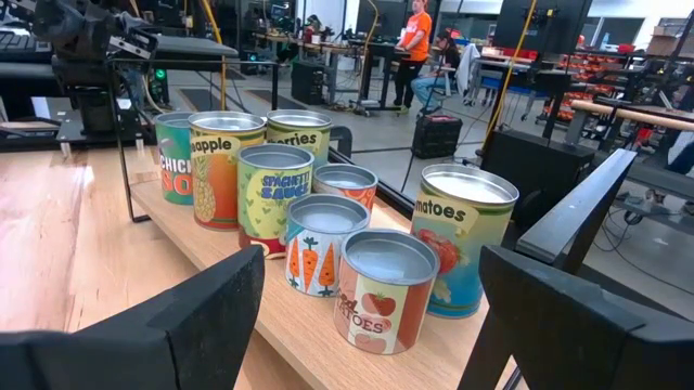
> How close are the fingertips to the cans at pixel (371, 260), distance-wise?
approx. 5.0 inches
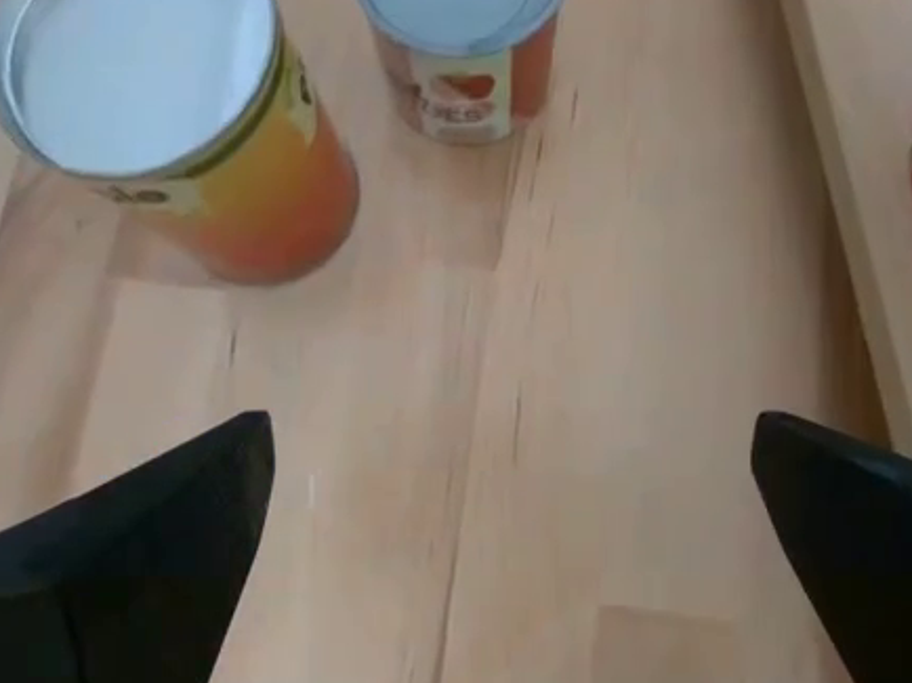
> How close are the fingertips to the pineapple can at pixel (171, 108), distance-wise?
approx. 4.2 inches
